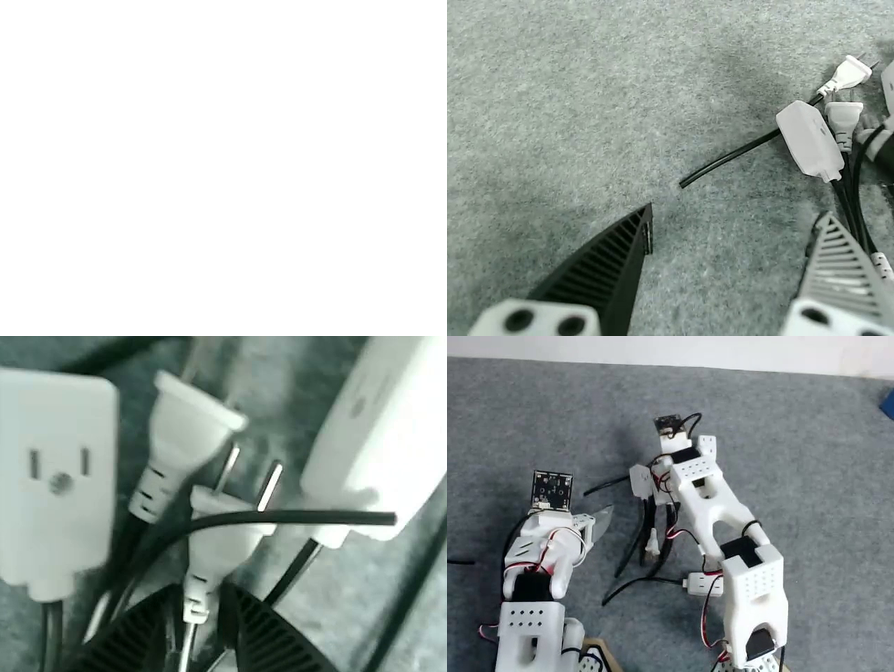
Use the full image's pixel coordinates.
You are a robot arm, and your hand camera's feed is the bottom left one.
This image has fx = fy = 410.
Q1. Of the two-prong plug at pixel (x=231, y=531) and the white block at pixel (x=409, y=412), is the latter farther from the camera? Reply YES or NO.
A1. NO

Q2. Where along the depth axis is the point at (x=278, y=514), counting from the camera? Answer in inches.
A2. 4.1 in

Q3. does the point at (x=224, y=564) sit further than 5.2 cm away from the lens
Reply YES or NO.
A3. YES

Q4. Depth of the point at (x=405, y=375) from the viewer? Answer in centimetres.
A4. 9.1 cm

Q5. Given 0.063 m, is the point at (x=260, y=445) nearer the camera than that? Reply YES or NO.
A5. NO

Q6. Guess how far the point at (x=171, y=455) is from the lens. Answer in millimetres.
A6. 111 mm

